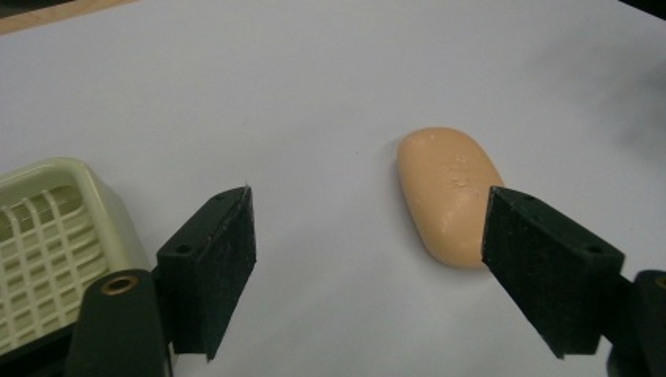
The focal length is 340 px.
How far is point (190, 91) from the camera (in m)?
0.252
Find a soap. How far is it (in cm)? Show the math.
Location: (446, 172)
Edges: (410, 212), (502, 181)
Span in the image = √((502 - 410)² + (212 - 181)²) = 97 px
True span ≈ 5.5 cm
Depth = focal length · true span / span in the image = 340 · 5.5 / 97 = 19.3 cm
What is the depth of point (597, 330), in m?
0.067
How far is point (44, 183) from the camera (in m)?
0.170
